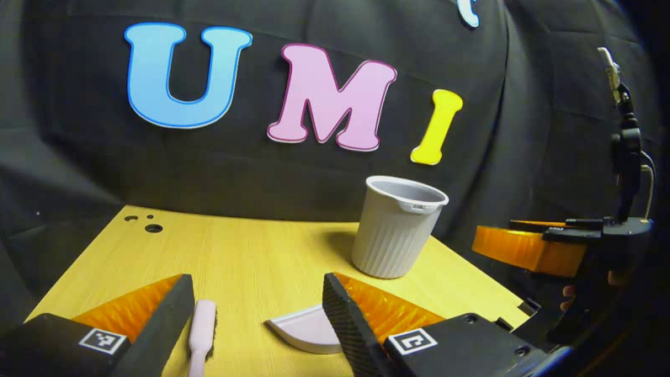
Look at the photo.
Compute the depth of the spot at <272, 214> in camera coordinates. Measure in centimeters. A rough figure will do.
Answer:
74 centimeters.
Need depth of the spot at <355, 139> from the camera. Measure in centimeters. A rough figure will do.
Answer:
70 centimeters.
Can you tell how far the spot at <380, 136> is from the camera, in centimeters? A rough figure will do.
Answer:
73 centimeters.
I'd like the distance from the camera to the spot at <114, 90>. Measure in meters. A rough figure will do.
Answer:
0.42 meters.
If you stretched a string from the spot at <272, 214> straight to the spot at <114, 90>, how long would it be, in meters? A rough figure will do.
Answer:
0.56 meters.
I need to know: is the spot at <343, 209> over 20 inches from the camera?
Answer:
Yes.
